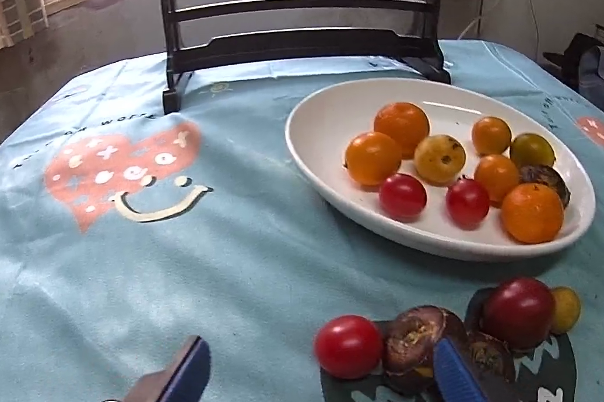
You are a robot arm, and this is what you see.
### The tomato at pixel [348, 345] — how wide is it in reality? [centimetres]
3.1

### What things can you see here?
I can see a plate, small red, orange and yellow fruits, some dark brown round items, a patterned tablecloth and a black frame like part of a chair.

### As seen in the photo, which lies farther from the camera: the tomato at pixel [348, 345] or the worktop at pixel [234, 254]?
worktop

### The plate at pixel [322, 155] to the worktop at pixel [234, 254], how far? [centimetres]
11.0

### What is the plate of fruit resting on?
The plate is resting on a table covered with a light blue cloth.

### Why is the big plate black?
The big plate isn't black; it's white.

